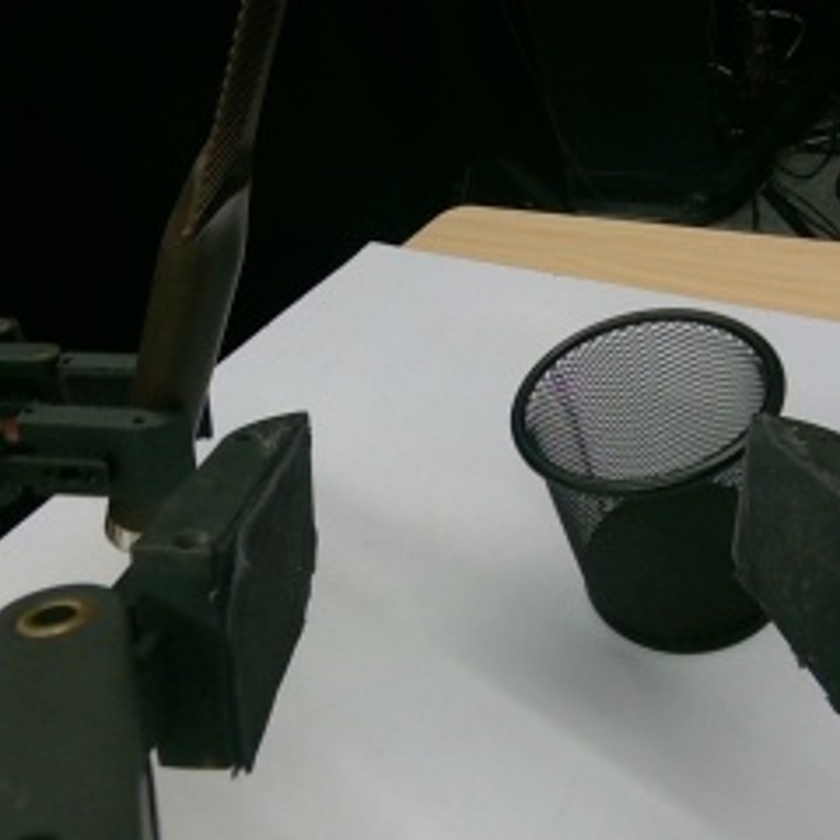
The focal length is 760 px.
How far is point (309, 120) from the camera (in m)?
1.336
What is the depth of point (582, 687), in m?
0.289
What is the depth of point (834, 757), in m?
0.242
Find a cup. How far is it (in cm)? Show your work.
Pixel: (638, 400)
Edges: (629, 638), (654, 310)
Apparent size = √((654 - 629)² + (638 - 310)²) = 329 px
Real size ≈ 12.5 cm
Distance from the camera = focal length · real size / apparent size = 760 · 12.5 / 329 = 28.9 cm
